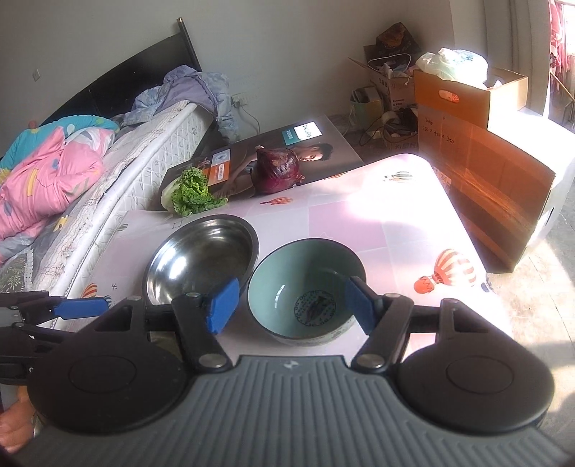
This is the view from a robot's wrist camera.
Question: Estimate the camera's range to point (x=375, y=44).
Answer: Roughly 133.2 cm.

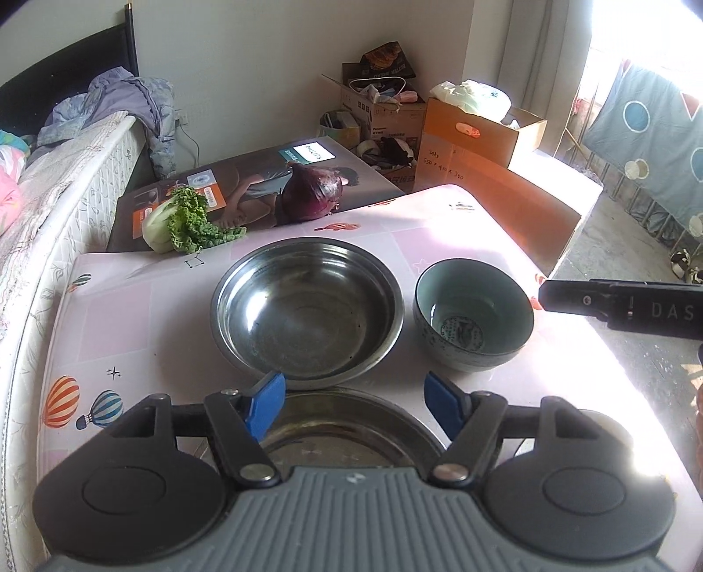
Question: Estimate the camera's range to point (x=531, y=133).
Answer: Roughly 79.2 cm.

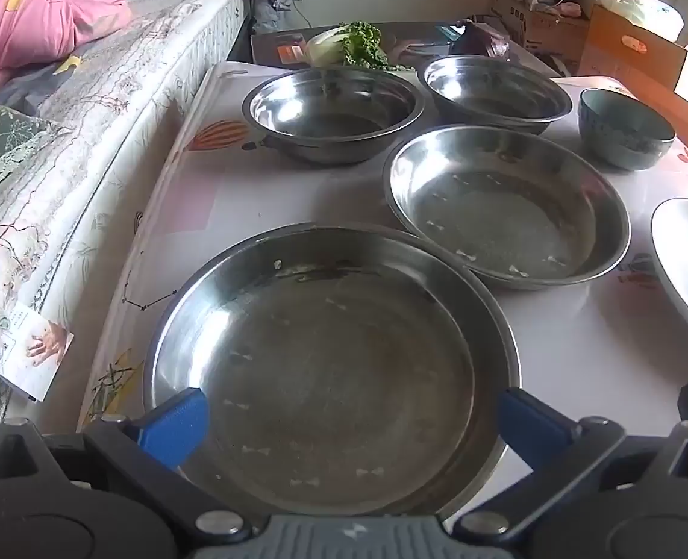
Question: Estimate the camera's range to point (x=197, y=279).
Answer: Roughly 25.7 cm.

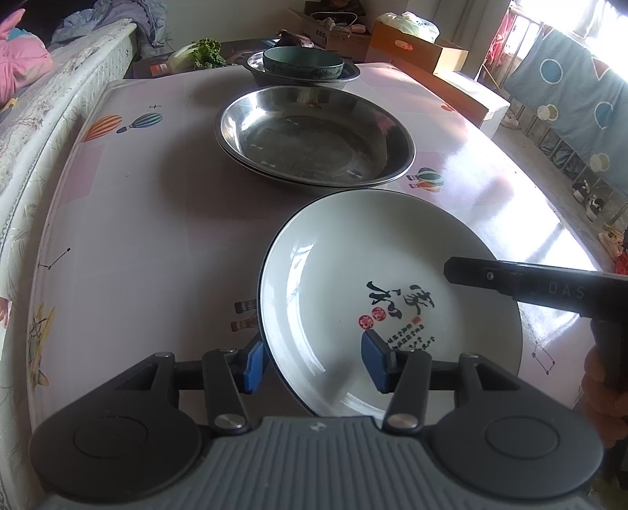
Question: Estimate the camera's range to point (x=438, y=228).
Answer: Roughly 20.4 cm.

